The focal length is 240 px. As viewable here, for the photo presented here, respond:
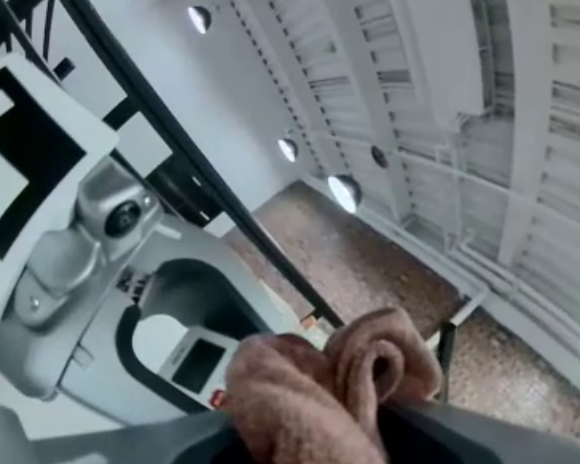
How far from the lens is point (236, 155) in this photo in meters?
5.719

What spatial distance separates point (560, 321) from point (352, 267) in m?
2.874

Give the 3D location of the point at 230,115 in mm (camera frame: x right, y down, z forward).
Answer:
(-1346, -2550, 5263)

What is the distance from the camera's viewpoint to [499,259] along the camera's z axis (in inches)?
75.71

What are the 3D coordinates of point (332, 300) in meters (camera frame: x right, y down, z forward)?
(0.616, 1.017, 3.450)

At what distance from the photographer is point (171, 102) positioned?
469.4 cm

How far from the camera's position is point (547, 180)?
4.307ft

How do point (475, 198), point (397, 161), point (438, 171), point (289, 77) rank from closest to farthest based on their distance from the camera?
1. point (475, 198)
2. point (438, 171)
3. point (397, 161)
4. point (289, 77)

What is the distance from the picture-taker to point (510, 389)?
1.388 metres

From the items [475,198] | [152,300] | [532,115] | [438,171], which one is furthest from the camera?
[438,171]

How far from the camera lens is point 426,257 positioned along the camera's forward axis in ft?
9.984

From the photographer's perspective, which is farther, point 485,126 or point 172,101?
point 172,101

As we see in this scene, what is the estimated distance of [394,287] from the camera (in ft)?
9.979

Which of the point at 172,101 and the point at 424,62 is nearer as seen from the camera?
the point at 424,62

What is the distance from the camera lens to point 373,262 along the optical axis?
3.566 metres

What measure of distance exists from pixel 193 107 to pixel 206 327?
228.50 inches

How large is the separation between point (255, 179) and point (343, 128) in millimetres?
2640

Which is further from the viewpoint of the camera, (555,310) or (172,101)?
(172,101)

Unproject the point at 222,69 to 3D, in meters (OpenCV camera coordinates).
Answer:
(-1.495, -3.400, 4.780)

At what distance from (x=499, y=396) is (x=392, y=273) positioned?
211.6 cm

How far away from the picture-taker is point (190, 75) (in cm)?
459.4

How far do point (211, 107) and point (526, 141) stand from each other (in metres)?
5.428

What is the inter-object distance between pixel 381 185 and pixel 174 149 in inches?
152.85
